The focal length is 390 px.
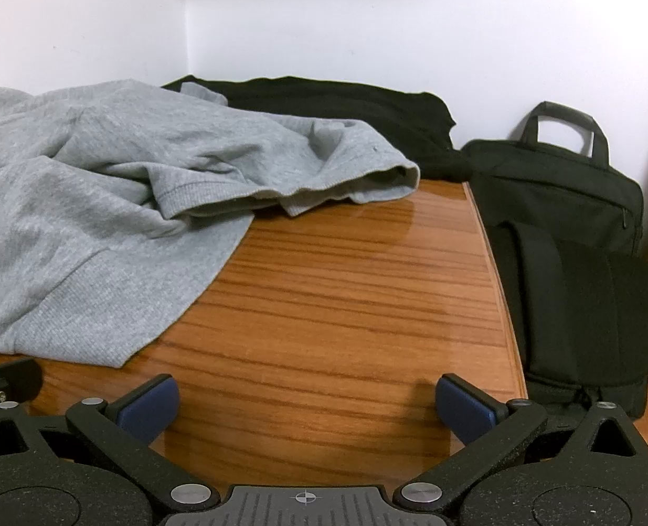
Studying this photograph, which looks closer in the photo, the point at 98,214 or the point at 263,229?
the point at 98,214

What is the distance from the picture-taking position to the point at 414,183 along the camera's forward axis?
0.31 metres

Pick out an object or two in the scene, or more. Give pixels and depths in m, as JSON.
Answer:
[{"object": "glossy wooden tabletop", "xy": [341, 303], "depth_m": 0.200}]

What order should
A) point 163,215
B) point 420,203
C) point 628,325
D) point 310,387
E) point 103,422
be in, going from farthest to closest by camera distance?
point 628,325 > point 420,203 > point 163,215 > point 310,387 > point 103,422

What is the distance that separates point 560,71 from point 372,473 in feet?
2.44

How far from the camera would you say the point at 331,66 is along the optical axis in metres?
0.64

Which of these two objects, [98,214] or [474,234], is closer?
[98,214]

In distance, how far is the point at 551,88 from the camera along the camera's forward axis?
58.4cm

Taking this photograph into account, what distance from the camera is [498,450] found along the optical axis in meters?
0.07

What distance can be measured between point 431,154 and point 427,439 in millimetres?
277

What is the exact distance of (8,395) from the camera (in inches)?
3.92

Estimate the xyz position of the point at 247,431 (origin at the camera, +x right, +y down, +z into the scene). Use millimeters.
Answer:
(-29, 64, 137)

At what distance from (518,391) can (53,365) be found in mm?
219

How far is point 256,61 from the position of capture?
0.65 meters

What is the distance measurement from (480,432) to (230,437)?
9.0 cm

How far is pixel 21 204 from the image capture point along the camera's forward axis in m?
0.15

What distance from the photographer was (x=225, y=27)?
0.62 m

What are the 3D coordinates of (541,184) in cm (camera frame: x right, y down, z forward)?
(36.7, -13.7, 58.1)
